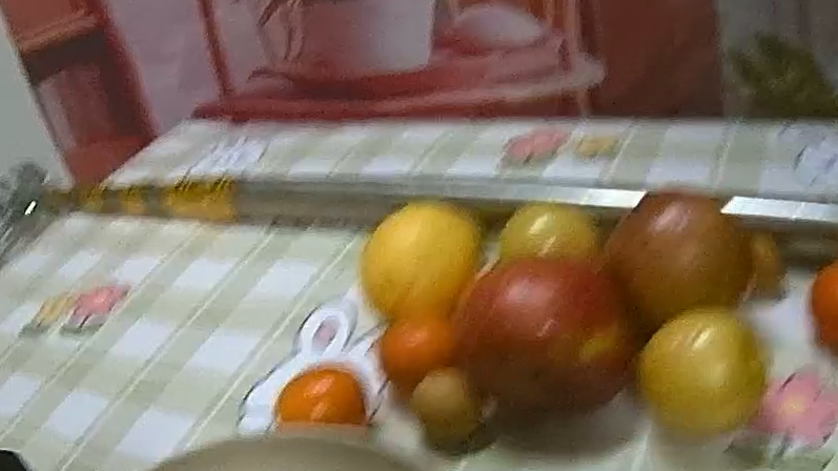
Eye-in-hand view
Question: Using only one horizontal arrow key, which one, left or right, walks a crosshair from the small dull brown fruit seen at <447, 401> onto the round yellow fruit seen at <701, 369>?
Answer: right

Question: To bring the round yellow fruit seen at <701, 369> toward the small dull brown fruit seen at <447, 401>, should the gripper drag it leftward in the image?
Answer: yes

